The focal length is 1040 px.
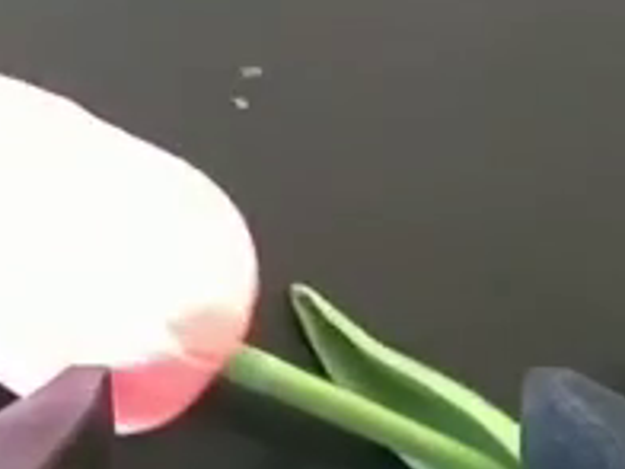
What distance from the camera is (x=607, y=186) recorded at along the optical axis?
0.164 meters

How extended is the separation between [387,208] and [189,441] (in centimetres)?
4.4

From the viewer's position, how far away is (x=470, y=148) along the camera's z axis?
0.156 meters

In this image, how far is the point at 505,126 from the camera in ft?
0.522

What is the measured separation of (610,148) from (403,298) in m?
0.045

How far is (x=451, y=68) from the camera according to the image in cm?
15.8

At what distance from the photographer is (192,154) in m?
0.138

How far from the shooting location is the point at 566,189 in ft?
0.527

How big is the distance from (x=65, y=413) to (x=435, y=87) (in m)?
0.087

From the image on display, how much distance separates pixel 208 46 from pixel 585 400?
2.89 inches

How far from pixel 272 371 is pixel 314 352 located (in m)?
0.011

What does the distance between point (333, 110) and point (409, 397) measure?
0.042 meters

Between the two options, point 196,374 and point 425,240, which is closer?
point 196,374

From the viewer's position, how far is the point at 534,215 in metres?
0.157

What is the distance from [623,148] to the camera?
0.547 feet

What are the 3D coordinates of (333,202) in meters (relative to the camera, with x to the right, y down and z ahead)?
(0.003, -0.004, 0.145)

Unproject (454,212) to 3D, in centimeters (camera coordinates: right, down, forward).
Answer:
(2.0, -0.3, 15.2)

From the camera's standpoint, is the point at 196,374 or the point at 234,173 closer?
the point at 196,374

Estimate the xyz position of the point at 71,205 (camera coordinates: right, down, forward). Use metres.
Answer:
(-0.027, -0.003, 0.114)

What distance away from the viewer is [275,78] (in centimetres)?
14.6
